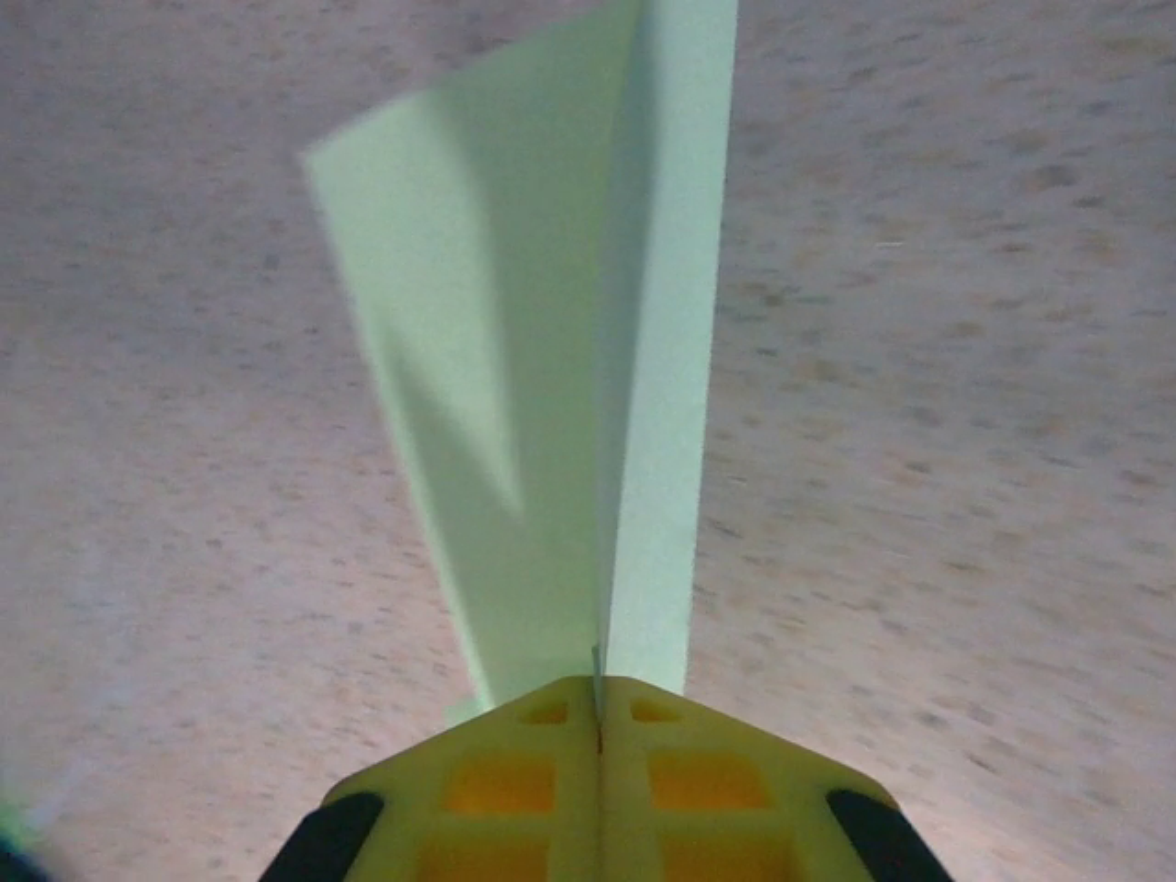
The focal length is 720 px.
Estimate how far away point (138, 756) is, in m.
0.296
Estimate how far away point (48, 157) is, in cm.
30.1
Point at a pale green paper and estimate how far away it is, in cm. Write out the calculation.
Position in the image: (520, 215)
Edge pixels: (475, 685), (524, 40)
Apparent size = √((524 - 475)² + (685 - 40)²) = 647 px
Physical size ≈ 18.1 cm
Depth = focal length × physical size / apparent size = 720 × 18.1 / 647 = 20.1 cm
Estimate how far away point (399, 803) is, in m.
0.062
